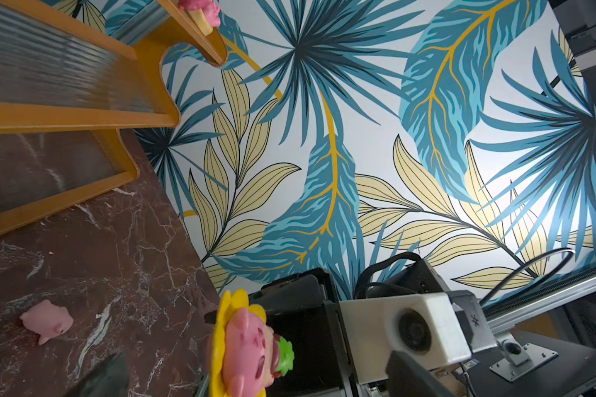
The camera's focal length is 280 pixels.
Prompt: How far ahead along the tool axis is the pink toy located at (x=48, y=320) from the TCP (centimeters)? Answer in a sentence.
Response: Looking down the gripper's axis, the fingertips are behind the pink toy located at (x=48, y=320) by 15.6 centimetres.

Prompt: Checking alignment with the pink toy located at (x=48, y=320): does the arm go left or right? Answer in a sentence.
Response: Relative to my fingers, the pink toy located at (x=48, y=320) is on my left.

